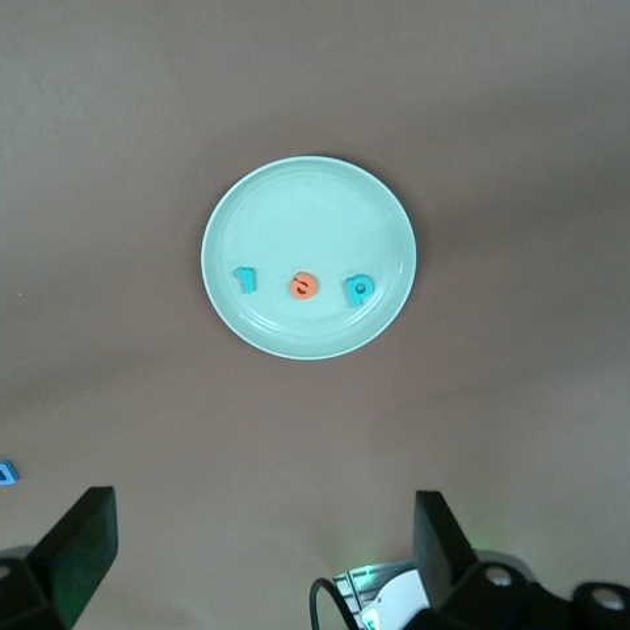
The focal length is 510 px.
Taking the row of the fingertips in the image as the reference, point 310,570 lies below it.
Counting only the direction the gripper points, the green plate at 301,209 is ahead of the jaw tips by 32.0 cm.
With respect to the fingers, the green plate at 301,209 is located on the right.
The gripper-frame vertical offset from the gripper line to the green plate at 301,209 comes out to 12.3 cm up.
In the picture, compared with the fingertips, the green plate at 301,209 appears higher.
